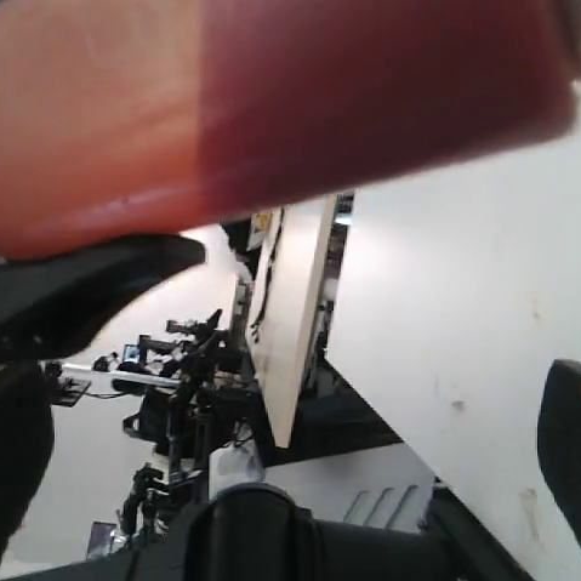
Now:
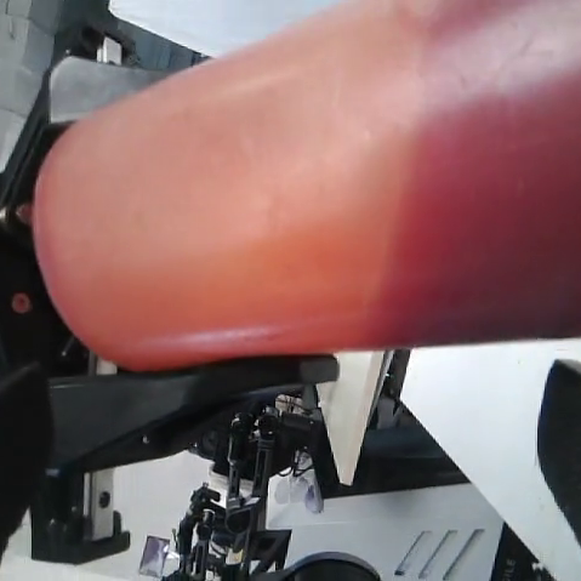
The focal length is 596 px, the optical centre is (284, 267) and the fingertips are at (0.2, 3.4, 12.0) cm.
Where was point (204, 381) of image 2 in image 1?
[80, 261]
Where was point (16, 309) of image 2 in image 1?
out of view
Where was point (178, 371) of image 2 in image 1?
[58, 256]
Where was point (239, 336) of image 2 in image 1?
[104, 212]
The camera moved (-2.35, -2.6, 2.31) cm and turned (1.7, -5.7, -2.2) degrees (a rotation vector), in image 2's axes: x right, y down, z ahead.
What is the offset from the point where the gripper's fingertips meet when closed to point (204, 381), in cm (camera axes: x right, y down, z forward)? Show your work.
In image 1: (80, 261)
Lens distortion: small
Corrected for the turn = (80, 261) rotated by (-1.7, 5.7, 2.2) degrees = (144, 272)
Shift in y = 272 - 381 = -109 px
Pixels from centre = 272 - 267 = 5 px
Depth = (focal length * move down - pixels from centre * move ahead) / shift = (596 * (-2.6) - 5 * 2.31) / (-109) = (-1549.6 - 11.55) / (-109) = -1561.15 / (-109) = 14.3 cm
Right of the camera = (x - centre x) * depth / focal length = (204 - 284) * 14.3 / 596 = -1.9 cm
Down from the camera = (y - centre y) * depth / focal length = (381 - 267) * 14.3 / 596 = 2.7 cm
From the fingertips = (right, down, depth) - fingertips = (-1.9, 2.7, 14.3) - (0.2, 3.4, 12.0) = (-2.1, -0.7, 2.3) cm
Between the fingers? no
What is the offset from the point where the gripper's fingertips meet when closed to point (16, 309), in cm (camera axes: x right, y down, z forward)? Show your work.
In image 1: out of view, so can't triangulate
Depth by eye: about 16.6 cm
Right of the camera = (x - centre x) * depth / focal length = (16 - 284) * 16.6 / 596 = -7.5 cm
Down from the camera = (y - centre y) * depth / focal length = (309 - 267) * 16.6 / 596 = 1.2 cm
From the fingertips = (right, down, depth) - fingertips = (-7.5, 1.2, 16.6) - (0.2, 3.4, 12.0) = (-7.7, -2.2, 4.6) cm
Between the fingers? no
